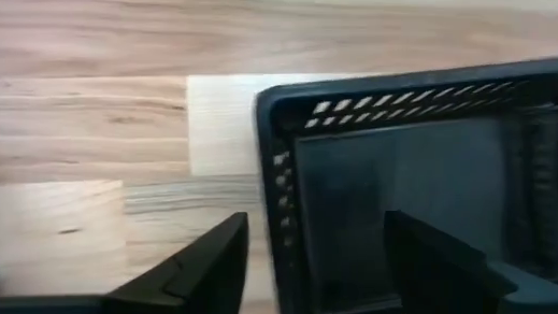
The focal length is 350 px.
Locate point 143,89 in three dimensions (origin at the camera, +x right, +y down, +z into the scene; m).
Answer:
(-0.059, -0.029, 0.154)

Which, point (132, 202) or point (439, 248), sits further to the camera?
point (132, 202)

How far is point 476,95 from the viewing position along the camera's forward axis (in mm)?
128

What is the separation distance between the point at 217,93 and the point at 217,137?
19mm

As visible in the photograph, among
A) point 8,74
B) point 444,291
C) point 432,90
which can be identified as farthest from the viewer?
point 8,74

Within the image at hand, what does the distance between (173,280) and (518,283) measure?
6.2cm

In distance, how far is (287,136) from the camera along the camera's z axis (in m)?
0.15

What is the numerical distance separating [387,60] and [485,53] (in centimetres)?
4.8

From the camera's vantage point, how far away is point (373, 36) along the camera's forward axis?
159 mm

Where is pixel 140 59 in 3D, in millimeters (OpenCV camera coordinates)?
(-60, -42, 153)

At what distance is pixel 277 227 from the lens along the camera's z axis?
112 millimetres

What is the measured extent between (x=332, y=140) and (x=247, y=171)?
41 mm

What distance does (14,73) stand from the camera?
15.0cm

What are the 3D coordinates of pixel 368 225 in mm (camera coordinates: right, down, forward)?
(42, 32, 162)

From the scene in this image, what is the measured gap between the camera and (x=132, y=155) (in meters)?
0.15

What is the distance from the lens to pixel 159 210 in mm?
156

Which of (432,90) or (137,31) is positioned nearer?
(432,90)

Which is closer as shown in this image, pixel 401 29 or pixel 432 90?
pixel 432 90

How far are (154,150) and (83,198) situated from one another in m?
0.04

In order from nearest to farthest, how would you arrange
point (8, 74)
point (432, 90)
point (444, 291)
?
point (444, 291) < point (432, 90) < point (8, 74)

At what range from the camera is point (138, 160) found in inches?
6.10

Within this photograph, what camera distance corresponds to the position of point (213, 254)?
0.07 meters

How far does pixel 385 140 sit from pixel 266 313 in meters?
0.10
